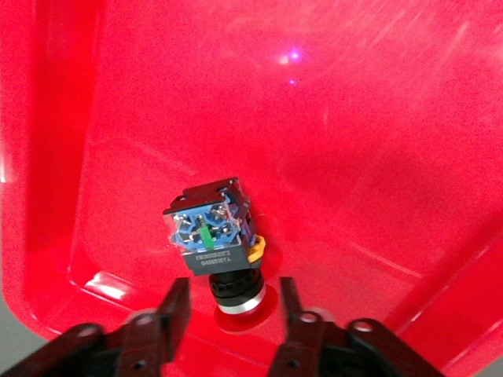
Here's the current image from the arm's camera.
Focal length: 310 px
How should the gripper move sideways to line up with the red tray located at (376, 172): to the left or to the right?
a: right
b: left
a

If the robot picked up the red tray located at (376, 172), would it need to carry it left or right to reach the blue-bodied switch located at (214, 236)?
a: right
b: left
b

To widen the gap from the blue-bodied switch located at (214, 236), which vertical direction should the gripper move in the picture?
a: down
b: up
a

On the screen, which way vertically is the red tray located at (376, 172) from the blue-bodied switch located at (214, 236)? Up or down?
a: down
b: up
b

